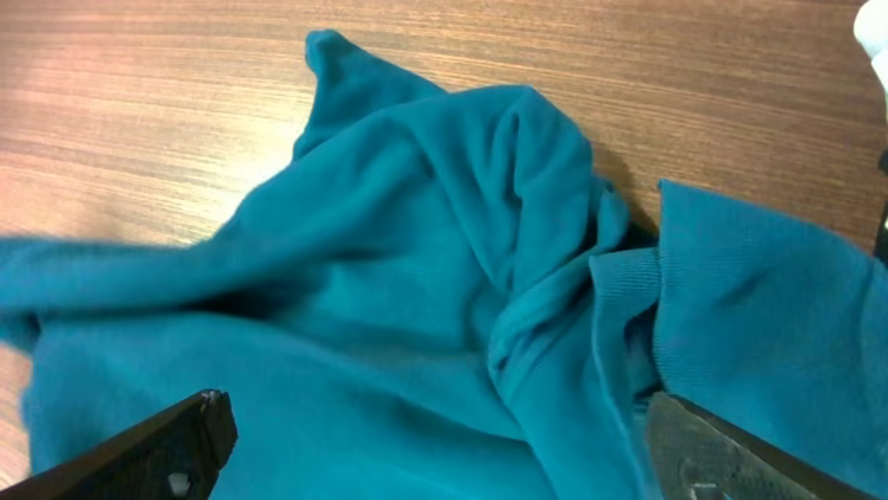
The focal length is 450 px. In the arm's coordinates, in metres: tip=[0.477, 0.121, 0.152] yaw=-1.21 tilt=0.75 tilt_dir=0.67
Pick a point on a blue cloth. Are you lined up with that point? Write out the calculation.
Blue cloth: pixel (430, 307)
Spot straight below the gripper: (522, 391)
Offset right in the image ≈ -0.052 m
Offset up in the image ≈ 0.046 m
Image right, in the arm's axes = (cos(yaw), sin(yaw)) = (cos(-1.21), sin(-1.21)) = (0.353, -0.936)
Image up, in the arm's axes = (-sin(yaw), cos(yaw)) = (0.936, 0.353)
Move = offset right × image right + offset up × image up = -0.052 × (0.353, -0.936) + 0.046 × (0.936, 0.353) = (0.025, 0.065) m
New position = tip + move = (0.477, 0.121) + (0.025, 0.065) = (0.502, 0.186) m
Distance to move = √(0.025² + 0.065²) = 0.070 m
Lined up (within 0.02 m)? 0.070 ≥ 0.02, so no
